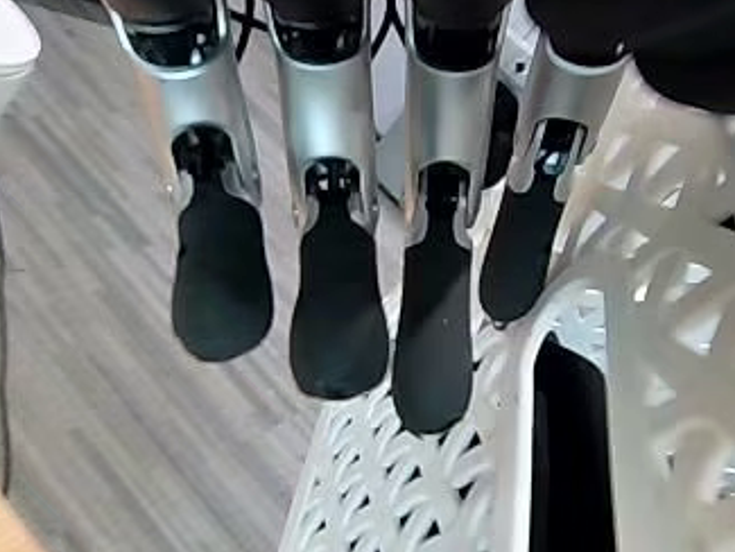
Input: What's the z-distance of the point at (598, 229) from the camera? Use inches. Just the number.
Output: 4.9
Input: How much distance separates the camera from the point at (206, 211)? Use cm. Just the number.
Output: 11.3
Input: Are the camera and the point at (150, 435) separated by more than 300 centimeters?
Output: No
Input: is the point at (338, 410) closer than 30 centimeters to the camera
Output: Yes
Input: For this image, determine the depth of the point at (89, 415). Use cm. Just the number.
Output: 108.0
